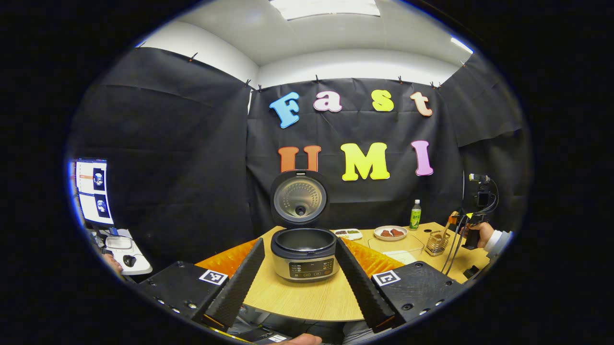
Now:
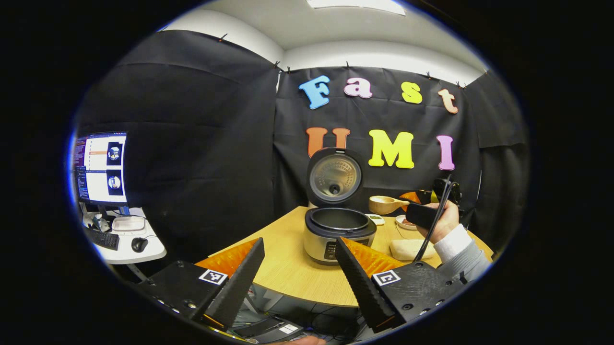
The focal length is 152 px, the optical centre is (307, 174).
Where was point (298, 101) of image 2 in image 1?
[269, 121]
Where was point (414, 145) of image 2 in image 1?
[388, 154]
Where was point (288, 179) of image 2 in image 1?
[264, 199]
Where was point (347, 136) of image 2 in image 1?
[318, 153]
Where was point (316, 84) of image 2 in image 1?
[286, 102]
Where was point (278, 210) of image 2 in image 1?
[257, 230]
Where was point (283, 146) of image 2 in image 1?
[256, 168]
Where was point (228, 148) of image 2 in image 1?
[202, 172]
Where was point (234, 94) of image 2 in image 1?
[206, 118]
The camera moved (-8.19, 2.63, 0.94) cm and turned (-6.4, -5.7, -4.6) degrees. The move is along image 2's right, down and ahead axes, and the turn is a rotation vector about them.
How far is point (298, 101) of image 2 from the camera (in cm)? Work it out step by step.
In image 1: (269, 121)
Lens distortion: too large to triangulate
Estimated depth ~ 110.1 cm
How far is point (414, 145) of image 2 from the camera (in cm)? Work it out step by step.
In image 1: (388, 154)
Lens distortion: too large to triangulate
Estimated depth ~ 88.8 cm
